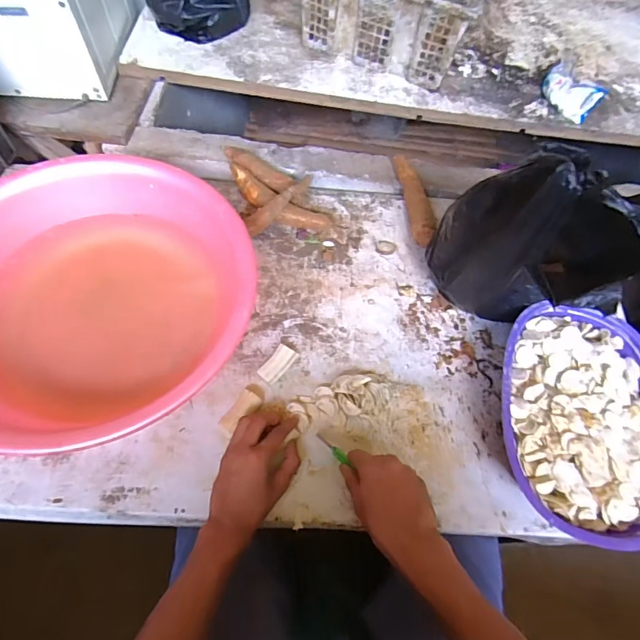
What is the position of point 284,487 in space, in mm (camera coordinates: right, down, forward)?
(-43, 201, 507)

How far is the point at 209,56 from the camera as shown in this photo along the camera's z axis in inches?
33.14

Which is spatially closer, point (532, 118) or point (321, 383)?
point (321, 383)

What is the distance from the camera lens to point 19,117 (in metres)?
0.77

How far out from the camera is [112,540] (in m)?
1.17

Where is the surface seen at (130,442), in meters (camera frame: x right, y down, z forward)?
(-0.240, 0.155, 0.538)

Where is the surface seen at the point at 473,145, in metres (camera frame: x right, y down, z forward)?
(0.574, -0.653, 1.589)

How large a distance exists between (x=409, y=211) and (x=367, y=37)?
1.250 feet

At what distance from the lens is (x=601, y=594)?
119.2 cm

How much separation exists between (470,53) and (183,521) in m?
1.06

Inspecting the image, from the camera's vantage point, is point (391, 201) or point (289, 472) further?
point (391, 201)

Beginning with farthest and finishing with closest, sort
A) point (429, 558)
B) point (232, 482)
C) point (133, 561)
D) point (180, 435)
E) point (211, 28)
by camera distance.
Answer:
1. point (133, 561)
2. point (211, 28)
3. point (180, 435)
4. point (232, 482)
5. point (429, 558)

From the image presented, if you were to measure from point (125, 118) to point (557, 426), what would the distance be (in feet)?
2.79

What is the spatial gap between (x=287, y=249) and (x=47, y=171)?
363 millimetres

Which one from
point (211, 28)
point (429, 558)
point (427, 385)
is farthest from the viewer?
point (211, 28)

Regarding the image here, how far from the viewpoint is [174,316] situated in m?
0.69

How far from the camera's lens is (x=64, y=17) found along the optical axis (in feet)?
2.16

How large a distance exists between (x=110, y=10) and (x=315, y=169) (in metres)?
0.49

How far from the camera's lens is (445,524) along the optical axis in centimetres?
52.5

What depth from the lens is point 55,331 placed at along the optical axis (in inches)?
24.62

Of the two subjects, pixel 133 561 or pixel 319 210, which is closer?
pixel 319 210

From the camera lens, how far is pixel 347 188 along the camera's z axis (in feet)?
2.61

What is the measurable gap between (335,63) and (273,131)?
0.76 metres
